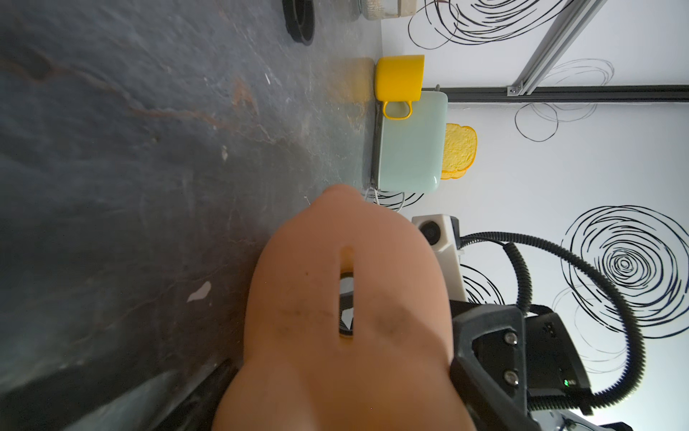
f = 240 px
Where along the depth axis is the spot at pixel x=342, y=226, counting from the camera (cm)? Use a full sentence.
The camera is separated from the spot at pixel x=342, y=226 by 10.5 cm.
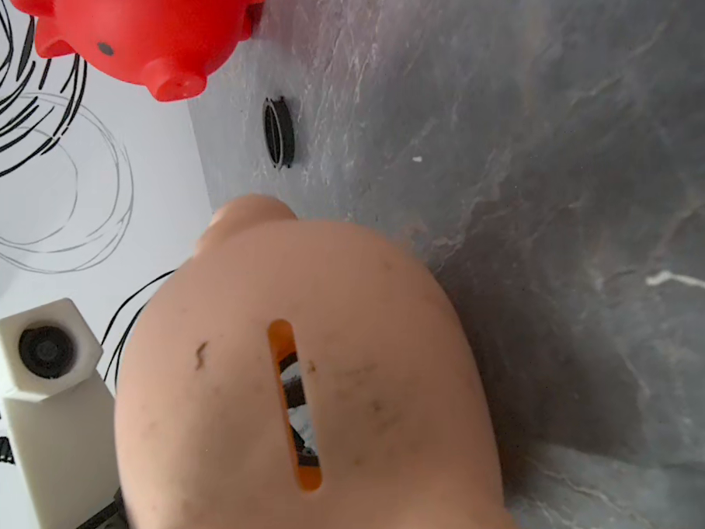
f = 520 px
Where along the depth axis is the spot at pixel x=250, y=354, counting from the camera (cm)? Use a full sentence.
The camera is separated from the spot at pixel x=250, y=354 by 10.5 cm.
